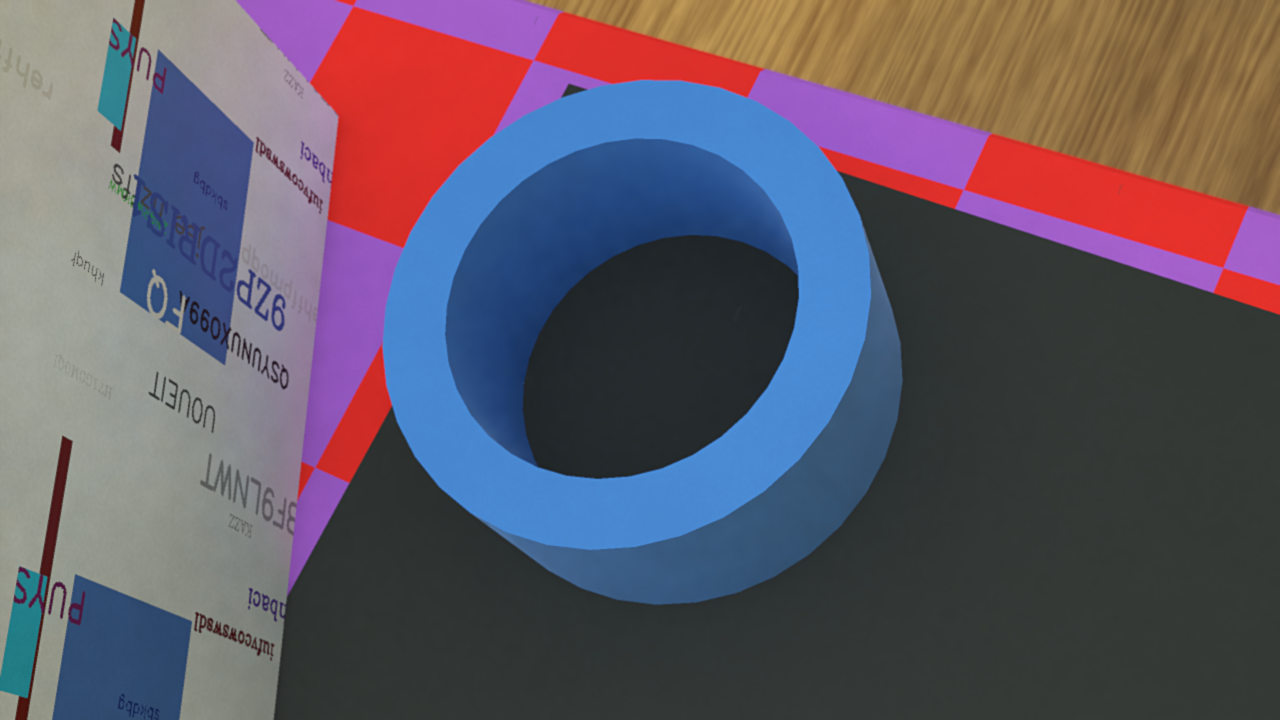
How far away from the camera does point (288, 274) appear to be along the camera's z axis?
390mm

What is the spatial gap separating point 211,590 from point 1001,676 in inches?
6.65

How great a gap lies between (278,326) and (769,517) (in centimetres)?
13.7

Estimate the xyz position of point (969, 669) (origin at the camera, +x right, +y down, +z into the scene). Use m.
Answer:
(0.068, 0.064, 0.328)

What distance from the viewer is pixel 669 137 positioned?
0.338 meters

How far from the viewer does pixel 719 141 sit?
0.334 meters

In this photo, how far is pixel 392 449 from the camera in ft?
1.260

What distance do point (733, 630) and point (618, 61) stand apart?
0.496ft

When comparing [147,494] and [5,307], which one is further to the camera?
[147,494]

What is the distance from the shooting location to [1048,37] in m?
1.280

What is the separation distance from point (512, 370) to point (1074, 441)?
0.128 meters

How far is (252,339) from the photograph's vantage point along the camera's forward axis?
37.1 centimetres

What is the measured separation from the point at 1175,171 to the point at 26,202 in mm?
1059

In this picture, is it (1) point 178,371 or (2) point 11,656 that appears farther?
(1) point 178,371

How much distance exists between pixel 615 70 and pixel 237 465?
0.138 meters

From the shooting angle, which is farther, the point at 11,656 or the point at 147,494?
the point at 147,494

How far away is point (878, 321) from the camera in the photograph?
0.321 metres

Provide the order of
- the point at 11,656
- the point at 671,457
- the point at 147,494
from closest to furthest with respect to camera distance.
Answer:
the point at 11,656
the point at 147,494
the point at 671,457

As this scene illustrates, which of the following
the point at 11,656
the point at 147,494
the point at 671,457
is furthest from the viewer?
the point at 671,457

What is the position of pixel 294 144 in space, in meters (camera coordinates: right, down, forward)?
(-0.087, -0.054, 0.399)

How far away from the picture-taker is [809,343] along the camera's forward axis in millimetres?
311

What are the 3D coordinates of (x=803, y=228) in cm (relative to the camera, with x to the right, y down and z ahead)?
(3.3, -2.7, 32.1)

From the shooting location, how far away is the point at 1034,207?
361 millimetres
